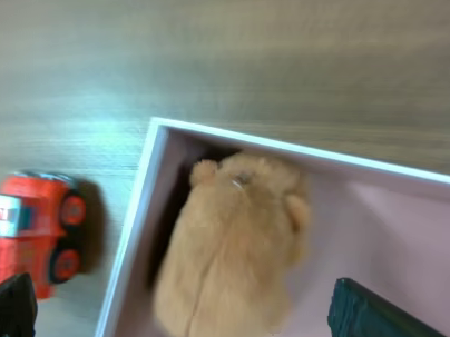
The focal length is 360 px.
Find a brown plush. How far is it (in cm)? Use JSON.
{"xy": [221, 300], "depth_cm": 15.2}
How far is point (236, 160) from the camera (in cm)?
16.7
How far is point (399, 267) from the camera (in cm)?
20.7
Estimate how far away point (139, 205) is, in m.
0.174
